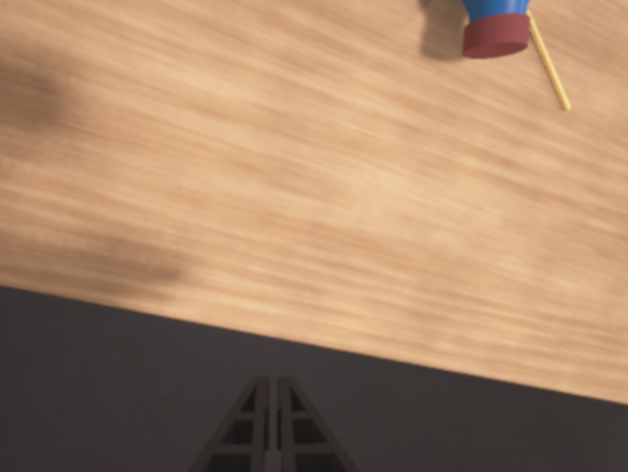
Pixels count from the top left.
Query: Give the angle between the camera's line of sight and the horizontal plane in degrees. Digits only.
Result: 69
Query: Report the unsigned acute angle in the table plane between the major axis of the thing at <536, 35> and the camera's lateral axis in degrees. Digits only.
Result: 55
